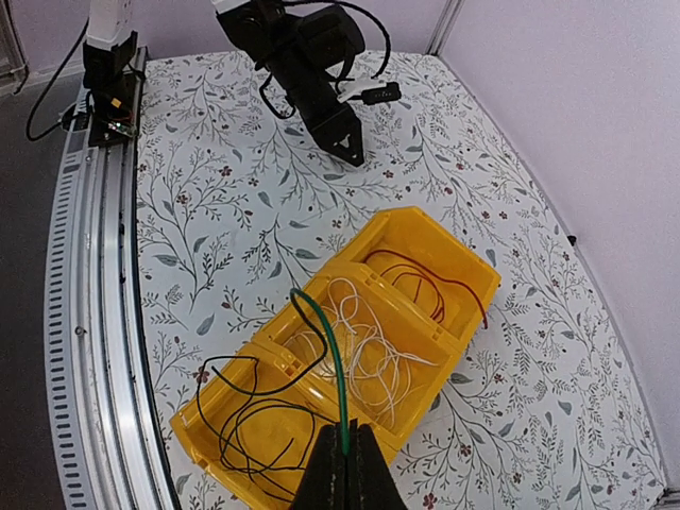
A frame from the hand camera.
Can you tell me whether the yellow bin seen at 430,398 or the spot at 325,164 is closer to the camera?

The yellow bin seen at 430,398

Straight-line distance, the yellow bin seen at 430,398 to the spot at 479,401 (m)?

0.132 m

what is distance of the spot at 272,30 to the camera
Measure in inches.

14.3 in

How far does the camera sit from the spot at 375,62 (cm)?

74.2 cm

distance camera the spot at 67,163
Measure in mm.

442 mm

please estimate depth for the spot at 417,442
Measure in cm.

36.6 cm

